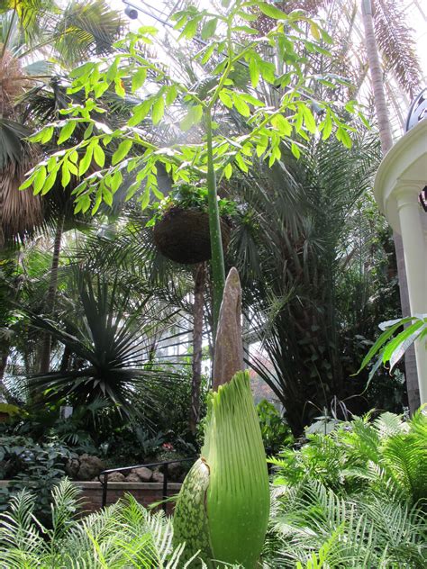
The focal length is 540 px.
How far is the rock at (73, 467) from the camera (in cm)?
545.3
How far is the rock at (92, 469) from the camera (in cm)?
552.3
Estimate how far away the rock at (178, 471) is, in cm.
572.3
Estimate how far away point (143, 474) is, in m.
5.641
